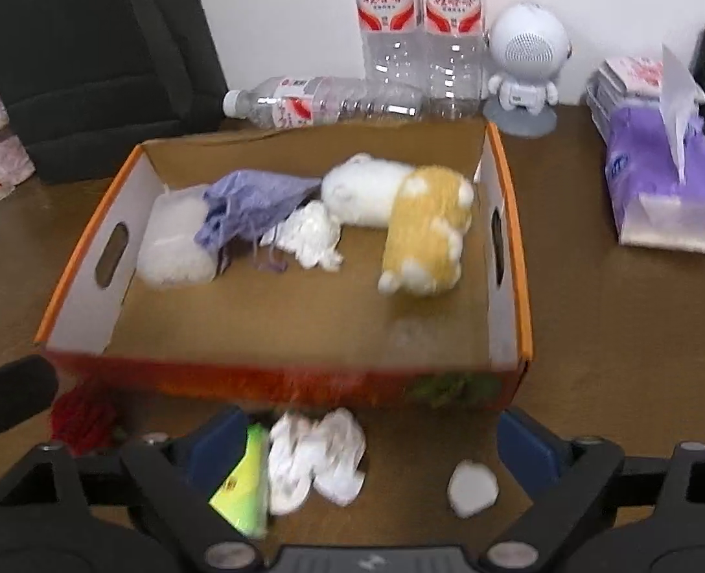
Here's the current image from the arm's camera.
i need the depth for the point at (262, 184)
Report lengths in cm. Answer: 35.7 cm
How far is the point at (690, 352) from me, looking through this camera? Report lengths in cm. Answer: 29.6 cm
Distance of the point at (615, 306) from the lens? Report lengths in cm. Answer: 33.0 cm
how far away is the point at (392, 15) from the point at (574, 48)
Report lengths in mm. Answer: 209 mm
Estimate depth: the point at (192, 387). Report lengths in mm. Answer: 300 mm
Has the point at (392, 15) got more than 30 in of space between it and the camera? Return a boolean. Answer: false
